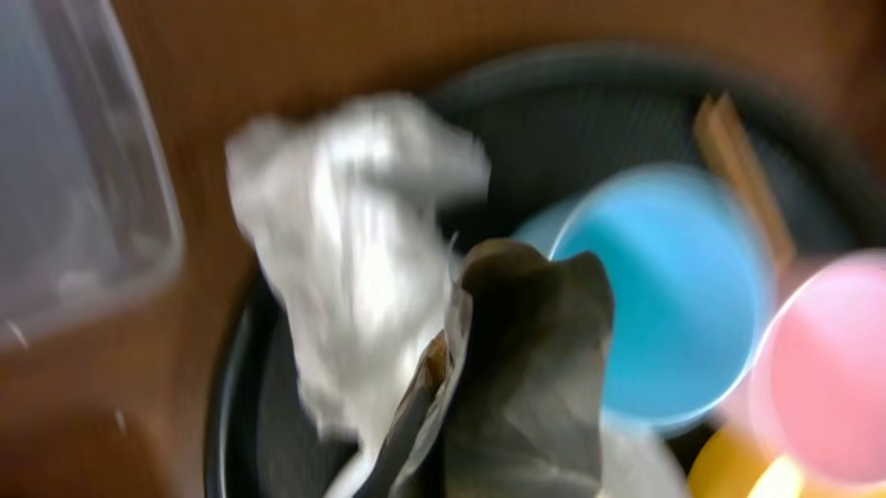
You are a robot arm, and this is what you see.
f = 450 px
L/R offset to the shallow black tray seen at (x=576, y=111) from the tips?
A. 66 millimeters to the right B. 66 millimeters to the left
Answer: A. 66 millimeters to the right
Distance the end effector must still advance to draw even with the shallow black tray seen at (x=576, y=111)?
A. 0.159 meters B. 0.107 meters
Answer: A. 0.159 meters
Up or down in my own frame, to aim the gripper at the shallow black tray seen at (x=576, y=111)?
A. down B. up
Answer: B. up
